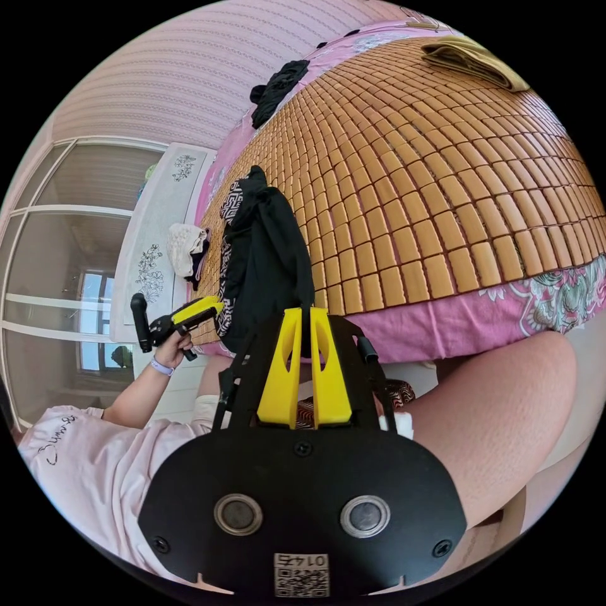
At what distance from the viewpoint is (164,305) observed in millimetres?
873

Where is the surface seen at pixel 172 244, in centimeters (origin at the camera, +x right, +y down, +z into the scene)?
(-60.9, -30.6, 67.6)

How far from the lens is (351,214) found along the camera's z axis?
0.19m

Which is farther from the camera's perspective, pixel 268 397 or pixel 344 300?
pixel 344 300

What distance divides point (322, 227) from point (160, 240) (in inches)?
47.00

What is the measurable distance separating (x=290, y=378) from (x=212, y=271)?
60.6 centimetres

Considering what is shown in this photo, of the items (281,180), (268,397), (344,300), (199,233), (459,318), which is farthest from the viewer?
(199,233)

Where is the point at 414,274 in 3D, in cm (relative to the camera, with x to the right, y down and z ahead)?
(10.1, -3.1, 13.7)

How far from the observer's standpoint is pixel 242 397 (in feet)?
0.21

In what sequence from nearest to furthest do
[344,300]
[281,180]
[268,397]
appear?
[268,397]
[344,300]
[281,180]

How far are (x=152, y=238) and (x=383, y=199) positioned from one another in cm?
129.5

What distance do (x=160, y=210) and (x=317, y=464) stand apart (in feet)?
4.88

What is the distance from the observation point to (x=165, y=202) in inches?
35.68

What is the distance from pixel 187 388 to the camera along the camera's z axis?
3.243 ft

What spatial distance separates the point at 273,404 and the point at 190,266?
30.89 inches

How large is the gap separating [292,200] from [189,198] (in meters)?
1.28

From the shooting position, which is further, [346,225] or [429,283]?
[346,225]

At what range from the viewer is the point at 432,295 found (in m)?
0.13

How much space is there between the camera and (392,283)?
0.499ft

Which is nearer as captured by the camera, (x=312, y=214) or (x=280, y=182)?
(x=312, y=214)

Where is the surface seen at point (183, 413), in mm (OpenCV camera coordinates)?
(-802, 709, 930)

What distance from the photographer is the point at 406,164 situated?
0.14m

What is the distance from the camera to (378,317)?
0.544 ft
